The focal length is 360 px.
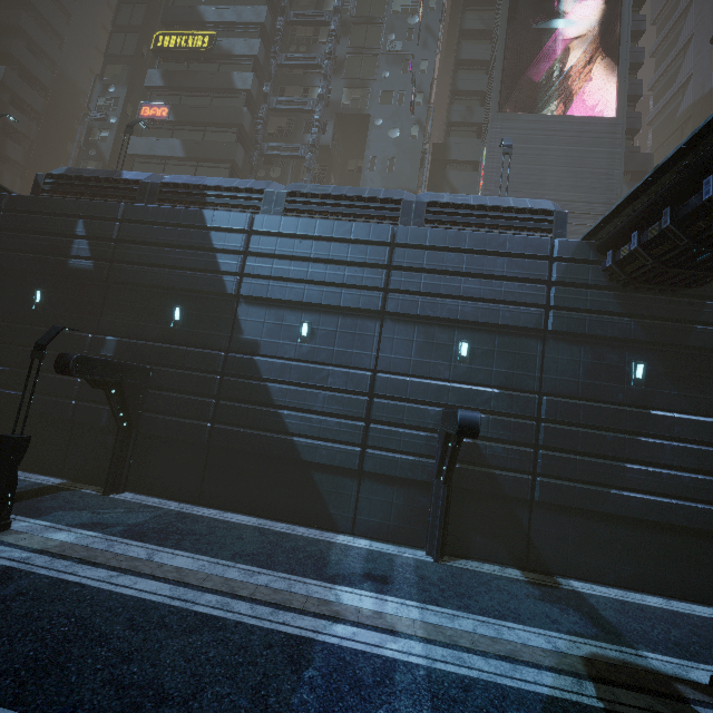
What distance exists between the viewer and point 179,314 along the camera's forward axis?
1474cm

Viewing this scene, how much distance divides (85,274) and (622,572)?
76.8 feet

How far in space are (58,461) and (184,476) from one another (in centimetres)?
550

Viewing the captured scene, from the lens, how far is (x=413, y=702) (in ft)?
19.2

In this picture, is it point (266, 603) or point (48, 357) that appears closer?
point (266, 603)

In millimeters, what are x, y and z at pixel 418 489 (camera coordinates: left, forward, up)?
(-2226, 12836, -4793)

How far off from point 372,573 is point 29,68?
176 feet

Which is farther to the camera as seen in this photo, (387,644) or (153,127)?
(153,127)

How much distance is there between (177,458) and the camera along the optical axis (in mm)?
13984

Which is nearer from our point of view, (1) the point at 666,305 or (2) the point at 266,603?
(2) the point at 266,603

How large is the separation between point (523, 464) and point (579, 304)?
6111mm

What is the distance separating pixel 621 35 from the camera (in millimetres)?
26312

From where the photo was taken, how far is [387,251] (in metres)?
14.1

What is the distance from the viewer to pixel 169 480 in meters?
13.9

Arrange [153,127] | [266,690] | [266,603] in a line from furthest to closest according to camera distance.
[153,127] > [266,603] > [266,690]

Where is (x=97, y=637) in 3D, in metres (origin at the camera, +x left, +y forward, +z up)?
(4.54, 6.24, -4.93)

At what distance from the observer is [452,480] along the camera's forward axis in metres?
12.6

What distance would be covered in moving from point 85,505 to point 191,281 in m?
8.90

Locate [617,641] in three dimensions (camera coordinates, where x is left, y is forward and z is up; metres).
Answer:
(-6.28, 8.57, -6.84)

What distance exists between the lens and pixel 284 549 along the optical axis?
35.7 ft

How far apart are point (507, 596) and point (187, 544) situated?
9.20m

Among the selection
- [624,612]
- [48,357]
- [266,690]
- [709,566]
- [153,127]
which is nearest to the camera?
[266,690]

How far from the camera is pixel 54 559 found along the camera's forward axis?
8508mm
